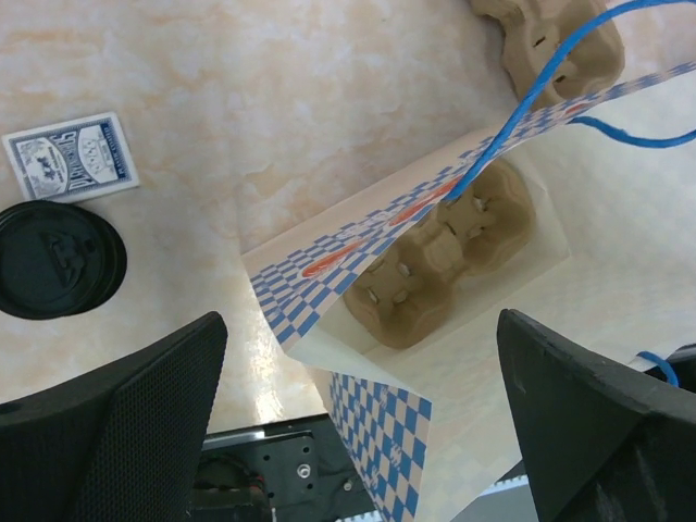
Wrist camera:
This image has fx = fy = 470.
> What's the range from the camera to the surface at (x=318, y=148) (centimeters)? Answer in JSON.
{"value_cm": 46.9}
> Between the surface at (x=412, y=33) and the surface at (x=474, y=76), what's the distance (centimeters)? Answer in JSON.
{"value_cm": 8.1}
> How much distance separates the camera from the surface at (x=293, y=151) (centimeters)? Answer in JSON.
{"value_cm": 46.3}
> Work out which of the surface at (x=481, y=457) and the surface at (x=412, y=33) is closer to the camera. Answer in JSON.
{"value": "surface at (x=481, y=457)"}
> Estimate the camera's range to the surface at (x=474, y=76). Measure in centimeters. Answer in JSON.
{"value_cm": 50.2}
> How far from the surface at (x=77, y=23) is the surface at (x=293, y=151) (centimeters)? Answer in JSON.
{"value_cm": 21.3}
> The surface at (x=235, y=332) closer than 20 cm to the lens? Answer in JSON.
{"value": false}
